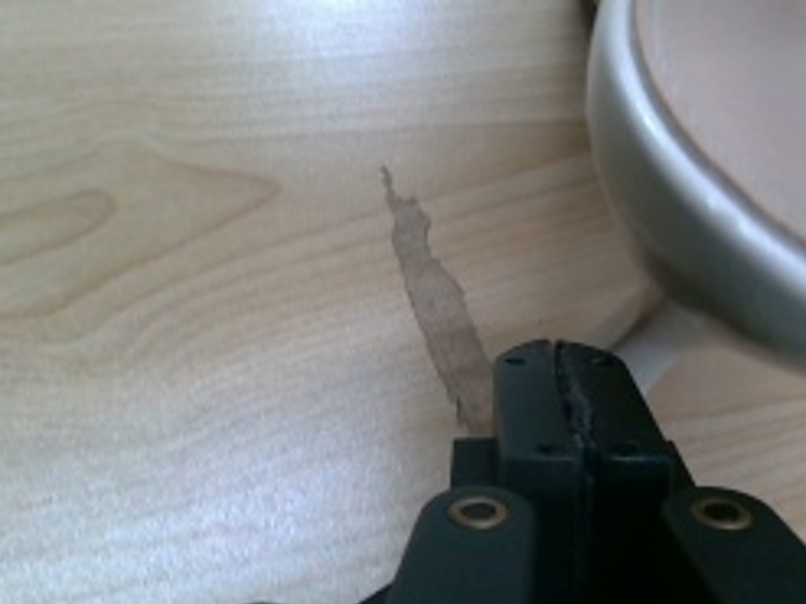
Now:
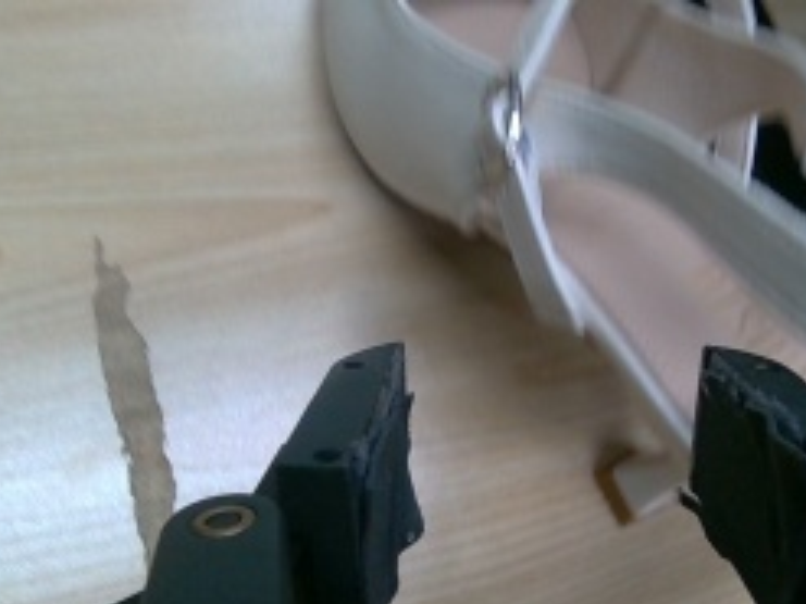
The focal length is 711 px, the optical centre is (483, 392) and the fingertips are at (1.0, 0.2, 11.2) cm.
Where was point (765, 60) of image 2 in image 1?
out of view
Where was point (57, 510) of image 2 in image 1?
[390, 499]
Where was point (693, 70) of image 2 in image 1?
out of view
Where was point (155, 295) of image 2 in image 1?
[460, 230]
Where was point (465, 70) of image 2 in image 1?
out of view
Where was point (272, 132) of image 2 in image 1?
[549, 47]
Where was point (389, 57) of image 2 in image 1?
out of view
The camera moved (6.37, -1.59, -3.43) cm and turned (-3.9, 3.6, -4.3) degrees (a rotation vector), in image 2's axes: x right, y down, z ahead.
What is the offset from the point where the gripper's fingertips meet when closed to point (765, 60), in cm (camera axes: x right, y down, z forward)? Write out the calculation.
Same point in image 1: out of view, so can't triangulate
Estimated depth ≈ 14.3 cm
Right of the camera = (x − centre x) × depth ÷ focal length = (765 − 483) × 14.3 ÷ 711 = 5.7 cm
Down from the camera = (y − centre y) × depth ÷ focal length = (60 − 392) × 14.3 ÷ 711 = -6.7 cm
From the fingertips = (right, down, depth) − fingertips = (5.7, -6.7, 14.3) − (1.0, 0.2, 11.2) = (4.7, -6.9, 3.1) cm
Would closing now pinch that exact spot? no
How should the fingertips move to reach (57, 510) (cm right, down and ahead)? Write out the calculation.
Same point in image 1: (390, 499)
Lens distortion: small
With the camera's turn undone = (390, 499) rotated by (3.9, -3.6, 4.3) degrees = (339, 442)
Disparity in x = 339 − 57 = 282 px
Pixels from centre = 339 − 483 = -144 px
Depth = (focal length × move right − pixels from centre × move ahead) ÷ disparity = (711 × 6.37 − (-144) × (-3.43)) ÷ 282 = (4529.07 − 493.92) ÷ 282 = 4035.15 ÷ 282 = 14.3 cm
Right of the camera = (x − centre x) × depth ÷ focal length = (57 − 483) × 14.3 ÷ 711 = -8.6 cm
Down from the camera = (y − centre y) × depth ÷ focal length = (510 − 392) × 14.3 ÷ 711 = 2.4 cm
From the fingertips = (right, down, depth) − fingertips = (-8.6, 2.4, 14.3) − (1.0, 0.2, 11.2) = (-9.6, 2.2, 3.1) cm
Would closing now pinch that exact spot? no
